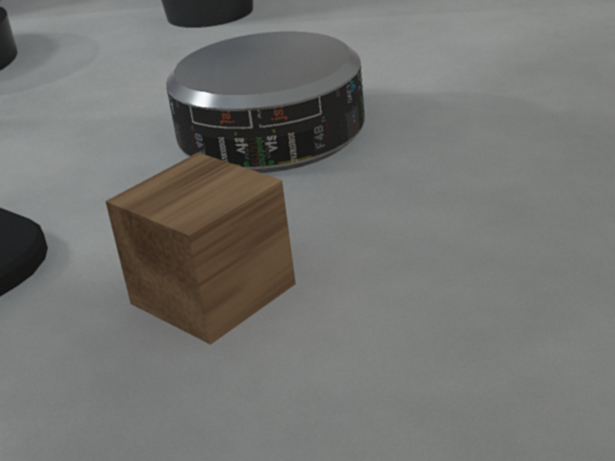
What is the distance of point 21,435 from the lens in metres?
0.252

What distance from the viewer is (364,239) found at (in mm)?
323

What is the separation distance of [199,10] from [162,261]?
0.312 metres

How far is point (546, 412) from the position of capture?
0.238 m

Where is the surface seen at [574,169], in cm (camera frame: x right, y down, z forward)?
(10.4, -2.4, 35.2)

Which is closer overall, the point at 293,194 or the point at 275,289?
the point at 275,289

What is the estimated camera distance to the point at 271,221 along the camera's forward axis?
28.4 cm

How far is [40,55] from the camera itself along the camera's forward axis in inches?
21.41

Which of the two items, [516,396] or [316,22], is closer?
[516,396]

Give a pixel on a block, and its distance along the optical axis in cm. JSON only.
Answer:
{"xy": [203, 244], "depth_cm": 26.4}

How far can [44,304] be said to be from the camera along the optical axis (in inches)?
12.10

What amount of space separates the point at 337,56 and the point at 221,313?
0.502 feet

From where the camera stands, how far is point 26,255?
0.319 metres

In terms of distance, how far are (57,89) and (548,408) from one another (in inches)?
13.47

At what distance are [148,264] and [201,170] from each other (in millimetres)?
36

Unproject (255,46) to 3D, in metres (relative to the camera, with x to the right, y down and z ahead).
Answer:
(-0.024, -0.083, 0.409)

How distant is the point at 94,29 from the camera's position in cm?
57.9

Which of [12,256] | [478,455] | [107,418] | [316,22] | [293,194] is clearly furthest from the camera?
[316,22]
